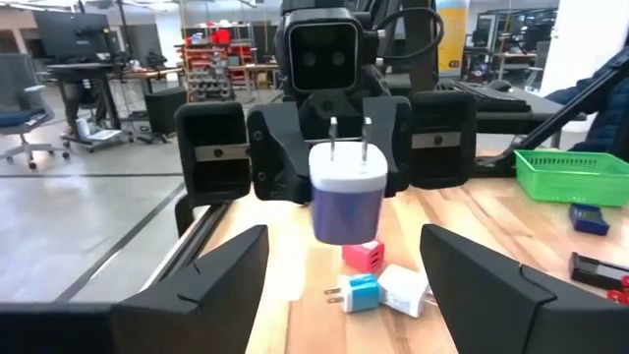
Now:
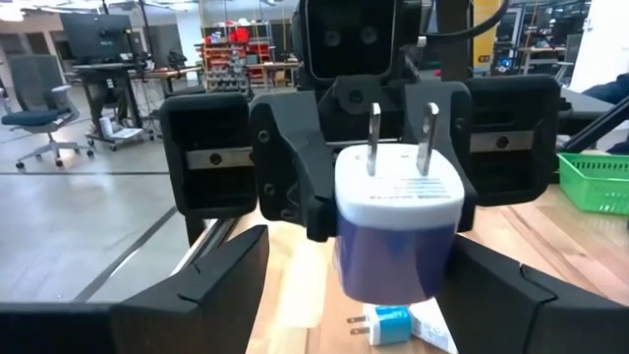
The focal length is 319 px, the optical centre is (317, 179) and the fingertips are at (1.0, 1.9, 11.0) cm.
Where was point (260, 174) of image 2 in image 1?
[255, 165]
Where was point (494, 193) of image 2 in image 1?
[431, 178]
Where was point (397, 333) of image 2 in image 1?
[367, 301]
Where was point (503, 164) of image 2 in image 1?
[439, 157]
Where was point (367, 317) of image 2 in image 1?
[341, 288]
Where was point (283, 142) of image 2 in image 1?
[272, 140]
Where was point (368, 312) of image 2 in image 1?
[342, 283]
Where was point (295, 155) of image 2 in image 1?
[282, 150]
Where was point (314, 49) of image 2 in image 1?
[295, 68]
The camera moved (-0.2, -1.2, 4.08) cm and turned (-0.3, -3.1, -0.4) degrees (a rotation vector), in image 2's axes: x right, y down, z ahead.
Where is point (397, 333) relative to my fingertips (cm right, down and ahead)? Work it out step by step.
Match in image 1: (367, 301)
Lens distortion: small
With the camera's turn undone = (367, 301) rotated by (0.3, 3.1, 0.4) degrees = (384, 301)
Parallax in y = 301 - 333 = -32 px
Pixels from centre = 301 - 179 = 122 px
Depth = (focal length × move down - pixels from centre × move ahead) / parallax = (319 × (-1.2) - 122 × 4.08) / (-32) = (-382.8 - 497.76) / (-32) = -880.56 / (-32) = 27.5 cm
Right of the camera ≈ 7.0 cm
Down from the camera ≈ 13.4 cm
From the fingertips = (right, down, depth) - fingertips = (7.0, 13.4, 27.5) - (1.0, 1.9, 11.0) = (6.0, 11.5, 16.5) cm
Between the fingers? no
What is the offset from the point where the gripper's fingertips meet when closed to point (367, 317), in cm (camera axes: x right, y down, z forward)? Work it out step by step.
Match in image 1: (341, 288)
Lens distortion: small
With the camera's turn undone = (341, 288) rotated by (0.3, 3.1, 0.4) degrees = (358, 287)
Parallax in y = 287 - 317 = -30 px
Pixels from centre = 287 - 179 = 108 px
Depth = (focal length × move down - pixels from centre × move ahead) / parallax = (319 × (-1.2) - 108 × 4.08) / (-30) = (-382.8 - 440.64) / (-30) = -823.44 / (-30) = 27.4 cm
Right of the camera = (x - centre x) × depth / focal length = (367 - 317) × 27.4 / 319 = 4.3 cm
Down from the camera = (y - centre y) × depth / focal length = (317 - 179) × 27.4 / 319 = 11.9 cm
From the fingertips = (right, down, depth) - fingertips = (4.3, 11.9, 27.4) - (1.0, 1.9, 11.0) = (3.3, 10.0, 16.4) cm
Between the fingers? no
